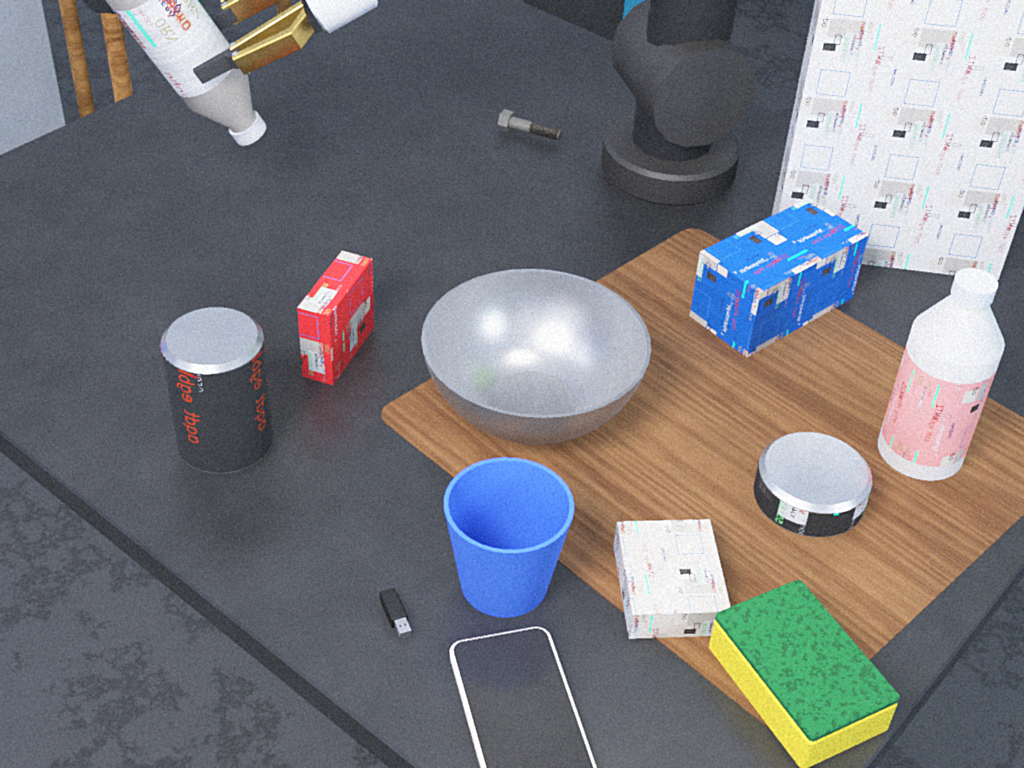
point-to-point distance pixel 382,453–the bottle at 943,381 (cm)	42.8
distance camera to the box at 336,317 (cm)	112.5
farther one between the can at 218,389 and pixel 83,69	pixel 83,69
range the box at 336,317 to pixel 83,69 (cm)	155.6
3D dist the cup at 507,521 to the can at 218,389 (cm)	22.9
